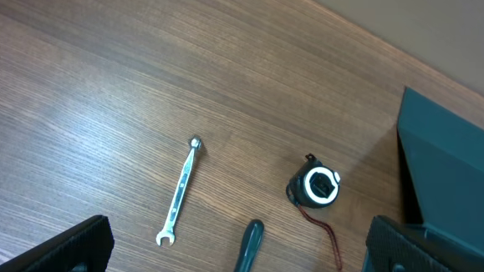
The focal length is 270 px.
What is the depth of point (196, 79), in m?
0.369
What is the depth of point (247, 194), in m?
0.341
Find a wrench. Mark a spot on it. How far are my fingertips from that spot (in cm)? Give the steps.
Where the fingertips would meet: at (238, 228), depth: about 9.5 cm
Wrench: at (166, 233), depth: about 30.4 cm
Forward = object depth - fingertip depth = 30.4 - 9.5 = 20.9 cm
Right of the fingertips: about -8.3 cm
Down from the fingertips: about 7.9 cm
Distance = sqrt(forward^2 + right^2 + down^2) = sqrt(20.9^2 + (-8.3)^2 + 7.9^2) = 23.8 cm
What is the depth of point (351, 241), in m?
0.357
